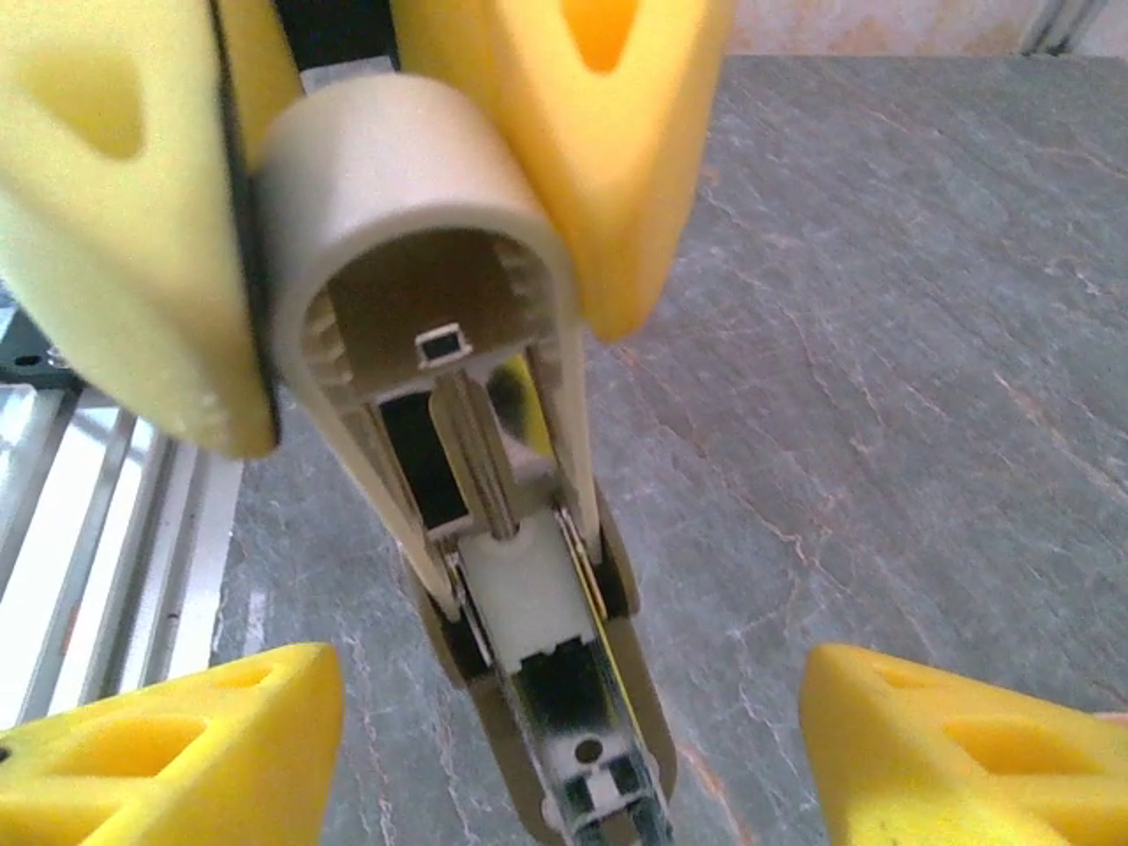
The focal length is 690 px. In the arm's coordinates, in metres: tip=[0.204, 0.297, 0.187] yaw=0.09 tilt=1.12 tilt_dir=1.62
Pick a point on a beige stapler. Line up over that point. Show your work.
Beige stapler: at (397, 194)
Spot straight below the gripper: (567, 702)
Gap right in the image: about -0.017 m
Gap up in the image: about 0.006 m
Image right, in the arm's axes = (cos(yaw), sin(yaw)) = (cos(0.09), sin(0.09)) = (0.996, 0.090)
Image up, in the arm's axes = (-sin(yaw), cos(yaw)) = (-0.090, 0.996)
Move = gap right * image right + gap up * image up = -0.017 * (0.996, 0.090) + 0.006 * (-0.090, 0.996) = (-0.017, 0.004) m
Goal = tip + move = (0.204, 0.297) + (-0.017, 0.004) = (0.187, 0.301) m
Length of the move = sqrt((-0.017)^2 + 0.004^2) = 0.017 m
Lined up before the move (within 0.02 m)? 0.017 < 0.02, so yes
